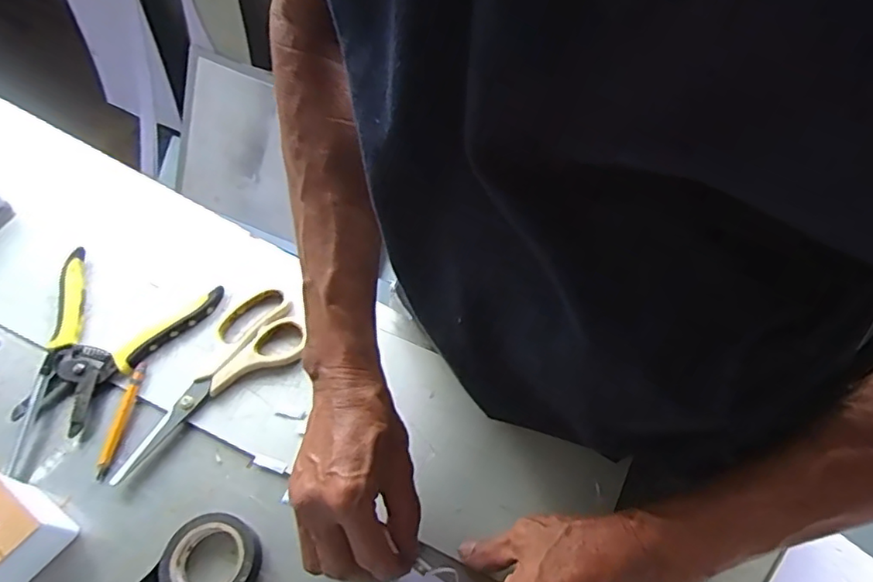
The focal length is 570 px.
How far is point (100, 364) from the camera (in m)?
0.468
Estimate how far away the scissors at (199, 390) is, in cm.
46.5
